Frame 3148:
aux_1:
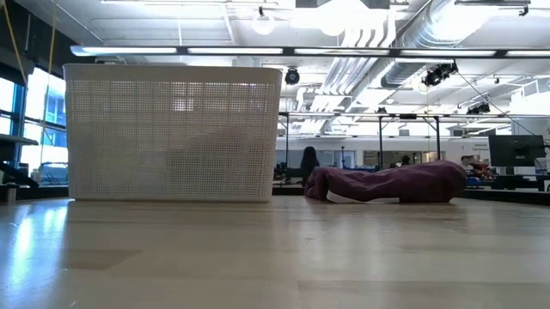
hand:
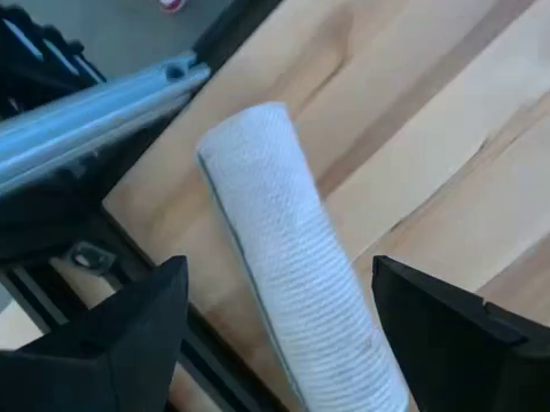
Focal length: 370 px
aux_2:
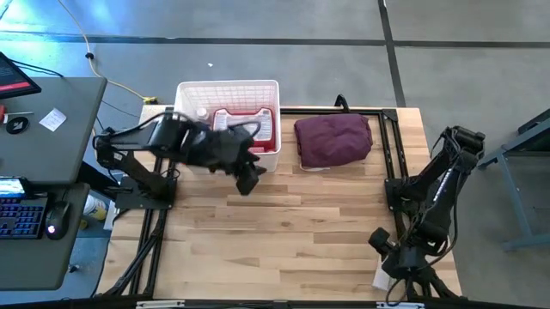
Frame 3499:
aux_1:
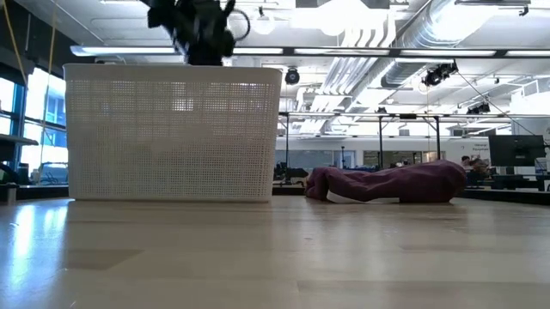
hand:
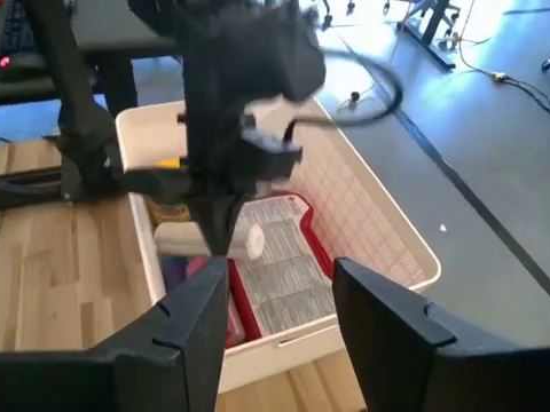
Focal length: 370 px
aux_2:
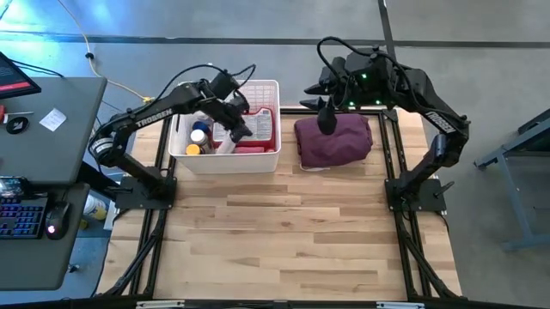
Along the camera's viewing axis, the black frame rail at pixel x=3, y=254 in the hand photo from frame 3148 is 15 cm out.
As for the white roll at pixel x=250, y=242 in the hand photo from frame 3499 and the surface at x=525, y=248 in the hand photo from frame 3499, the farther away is the surface at x=525, y=248 in the hand photo from frame 3499.
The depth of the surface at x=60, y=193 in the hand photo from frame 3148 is 20 cm.
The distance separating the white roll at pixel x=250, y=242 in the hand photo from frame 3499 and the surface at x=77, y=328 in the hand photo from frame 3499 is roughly 29 cm.
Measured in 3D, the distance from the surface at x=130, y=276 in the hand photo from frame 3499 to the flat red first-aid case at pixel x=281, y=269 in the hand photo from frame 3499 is 25 cm.
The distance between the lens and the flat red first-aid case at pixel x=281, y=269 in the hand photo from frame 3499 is 53 cm.
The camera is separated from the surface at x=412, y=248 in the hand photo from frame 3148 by 20 cm.
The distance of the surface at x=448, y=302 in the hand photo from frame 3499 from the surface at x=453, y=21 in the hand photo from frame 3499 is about 278 cm.
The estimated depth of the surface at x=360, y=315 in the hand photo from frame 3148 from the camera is 18 cm.
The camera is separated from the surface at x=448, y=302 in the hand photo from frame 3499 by 165 cm.
